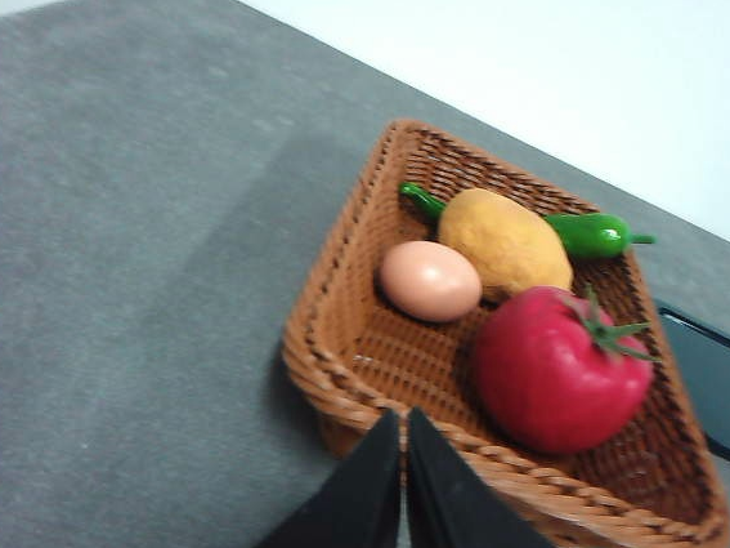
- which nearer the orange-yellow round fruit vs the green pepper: The orange-yellow round fruit.
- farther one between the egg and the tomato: The egg.
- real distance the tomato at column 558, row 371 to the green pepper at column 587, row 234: 17.3 centimeters.
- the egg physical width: 6.0 centimeters.
